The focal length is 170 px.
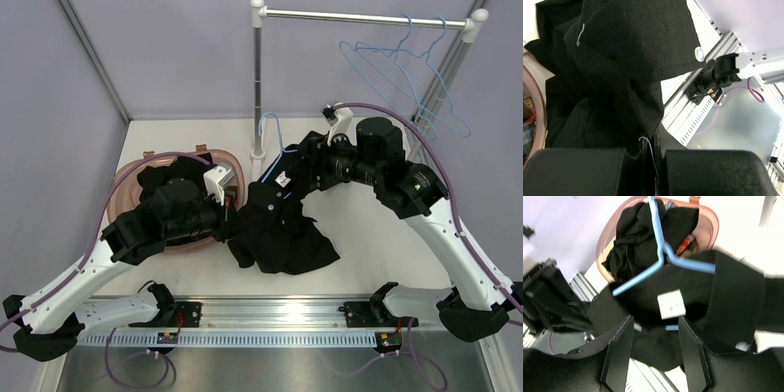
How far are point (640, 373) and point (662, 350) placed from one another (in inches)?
13.69

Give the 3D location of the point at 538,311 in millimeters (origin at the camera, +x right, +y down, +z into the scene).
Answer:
(-153, 24, 221)

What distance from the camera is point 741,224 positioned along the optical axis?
52.8 centimetres

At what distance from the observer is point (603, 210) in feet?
2.367

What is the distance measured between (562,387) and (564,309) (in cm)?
21.2

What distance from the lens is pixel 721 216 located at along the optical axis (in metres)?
0.569

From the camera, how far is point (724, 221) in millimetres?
558

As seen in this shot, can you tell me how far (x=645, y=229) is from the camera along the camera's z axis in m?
0.461

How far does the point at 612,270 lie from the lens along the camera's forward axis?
1.738 feet

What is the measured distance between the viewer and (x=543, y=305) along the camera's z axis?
20.9cm

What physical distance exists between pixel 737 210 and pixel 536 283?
0.610 meters

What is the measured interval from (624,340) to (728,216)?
1.979ft

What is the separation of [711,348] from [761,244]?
0.531 meters

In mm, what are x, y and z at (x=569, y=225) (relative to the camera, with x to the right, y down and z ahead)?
(-336, -277, 670)

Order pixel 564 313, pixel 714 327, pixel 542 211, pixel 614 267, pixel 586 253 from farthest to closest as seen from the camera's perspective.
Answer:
pixel 586 253 → pixel 542 211 → pixel 614 267 → pixel 564 313 → pixel 714 327

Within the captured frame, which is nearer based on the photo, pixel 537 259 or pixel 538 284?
pixel 538 284

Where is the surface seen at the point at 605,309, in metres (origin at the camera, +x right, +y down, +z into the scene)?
(-0.056, 0.019, 0.195)

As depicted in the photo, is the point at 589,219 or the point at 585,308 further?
the point at 589,219

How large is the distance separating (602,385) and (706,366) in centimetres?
4.3

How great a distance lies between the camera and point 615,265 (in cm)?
51.7

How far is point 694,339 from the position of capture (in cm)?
8.9

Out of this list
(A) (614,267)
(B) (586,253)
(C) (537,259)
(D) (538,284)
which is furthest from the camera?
(B) (586,253)
